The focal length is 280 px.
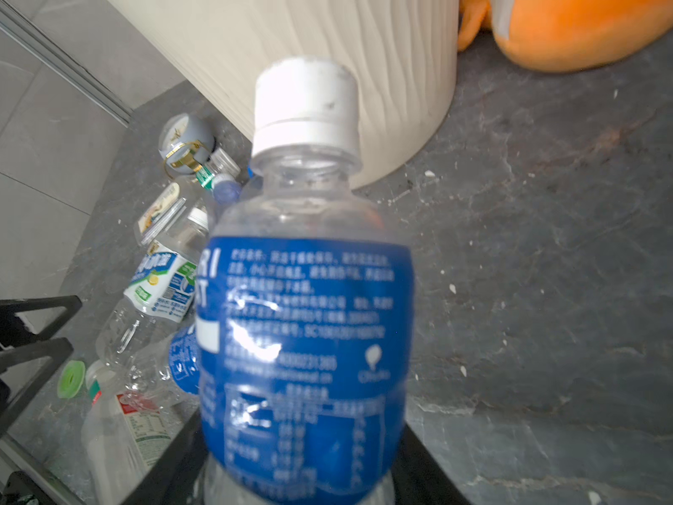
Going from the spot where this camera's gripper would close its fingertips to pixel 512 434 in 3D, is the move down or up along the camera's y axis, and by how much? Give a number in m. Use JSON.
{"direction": "down", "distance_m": 0.057}

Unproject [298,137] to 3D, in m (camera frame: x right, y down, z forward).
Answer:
(-0.010, -0.026, 0.068)

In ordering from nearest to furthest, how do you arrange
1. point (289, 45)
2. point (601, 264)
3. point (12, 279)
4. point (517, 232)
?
point (289, 45) < point (601, 264) < point (517, 232) < point (12, 279)

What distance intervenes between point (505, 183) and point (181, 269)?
33.1cm

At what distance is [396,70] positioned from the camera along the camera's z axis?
20.7 cm

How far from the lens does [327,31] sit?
0.16 metres

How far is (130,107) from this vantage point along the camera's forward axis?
0.71 meters

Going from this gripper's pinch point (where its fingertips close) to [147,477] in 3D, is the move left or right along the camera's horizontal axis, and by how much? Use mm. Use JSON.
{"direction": "left", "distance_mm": 25}

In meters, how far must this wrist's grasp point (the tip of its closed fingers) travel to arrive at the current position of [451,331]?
0.17

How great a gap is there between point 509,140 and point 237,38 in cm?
22.9

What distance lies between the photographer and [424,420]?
21.3 centimetres

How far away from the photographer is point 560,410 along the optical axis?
19.1cm

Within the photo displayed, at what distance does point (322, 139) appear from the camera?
6.9cm

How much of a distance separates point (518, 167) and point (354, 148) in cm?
23.1

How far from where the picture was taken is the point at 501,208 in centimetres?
24.5

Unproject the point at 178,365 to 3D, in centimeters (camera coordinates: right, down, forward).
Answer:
(-14.2, 9.6, 23.7)

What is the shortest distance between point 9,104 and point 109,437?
2.336 feet

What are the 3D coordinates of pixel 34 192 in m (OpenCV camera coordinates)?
(-0.671, -0.125, 0.542)

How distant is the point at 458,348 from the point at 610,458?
0.09 meters

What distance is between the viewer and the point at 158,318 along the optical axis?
0.34 m

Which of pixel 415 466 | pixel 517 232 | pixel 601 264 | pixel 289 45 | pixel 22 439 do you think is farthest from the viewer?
pixel 22 439

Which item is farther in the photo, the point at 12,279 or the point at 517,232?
the point at 12,279

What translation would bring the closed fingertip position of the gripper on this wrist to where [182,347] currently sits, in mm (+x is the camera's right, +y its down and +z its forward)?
(-127, 31, 148)

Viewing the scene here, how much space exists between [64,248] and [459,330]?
2.699 ft

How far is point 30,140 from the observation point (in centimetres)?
53.8

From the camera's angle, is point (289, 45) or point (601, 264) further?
point (601, 264)

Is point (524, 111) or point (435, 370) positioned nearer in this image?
point (435, 370)
